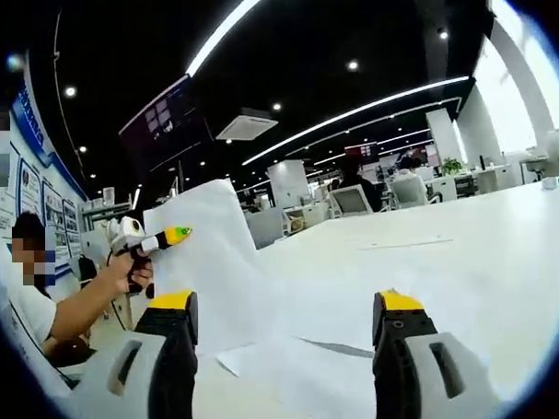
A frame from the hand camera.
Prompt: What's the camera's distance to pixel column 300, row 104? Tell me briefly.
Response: Around 3.593 m.

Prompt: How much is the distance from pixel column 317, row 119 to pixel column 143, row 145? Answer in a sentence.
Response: The distance is about 4.320 m.

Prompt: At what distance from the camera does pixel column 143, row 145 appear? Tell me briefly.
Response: Roughly 0.805 m.

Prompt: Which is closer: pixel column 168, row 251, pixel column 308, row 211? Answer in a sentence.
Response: Pixel column 168, row 251 is nearer.

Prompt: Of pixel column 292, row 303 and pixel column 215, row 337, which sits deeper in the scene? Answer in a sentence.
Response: The more distant is pixel column 292, row 303.

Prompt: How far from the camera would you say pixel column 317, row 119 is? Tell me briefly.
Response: Estimated at 4.333 m.

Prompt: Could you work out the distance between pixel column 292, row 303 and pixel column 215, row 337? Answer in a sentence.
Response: That's roughly 0.148 m.

